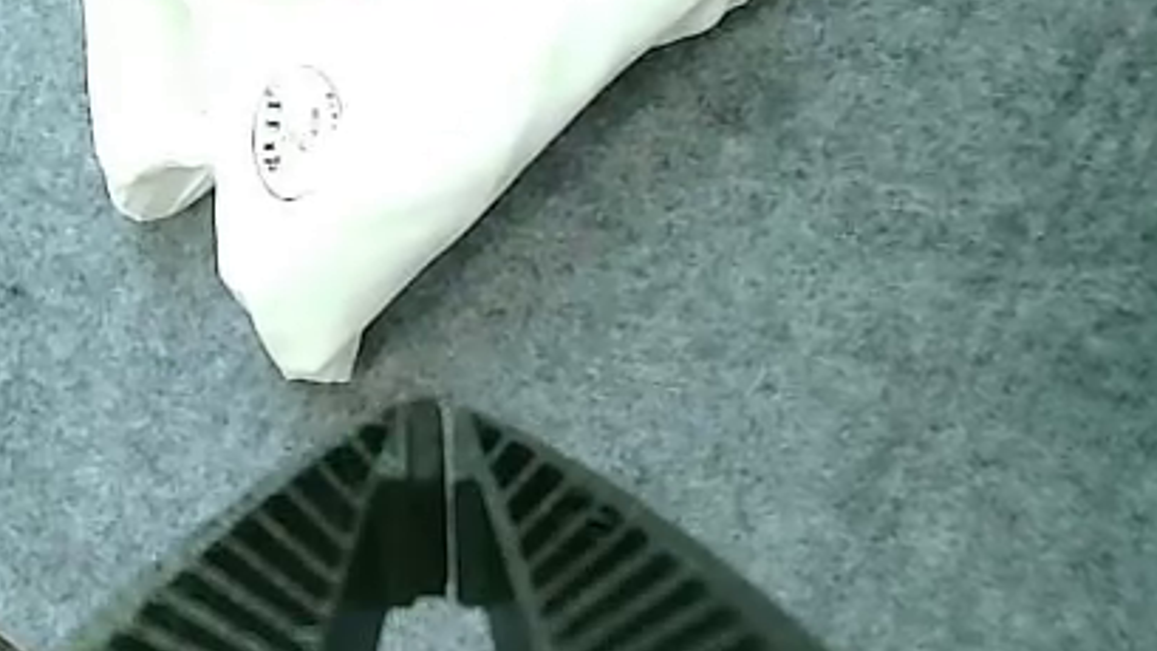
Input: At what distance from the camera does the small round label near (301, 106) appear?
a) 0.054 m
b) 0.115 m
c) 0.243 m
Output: c)
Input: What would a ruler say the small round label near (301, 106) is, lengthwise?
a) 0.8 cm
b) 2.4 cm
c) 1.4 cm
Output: b)
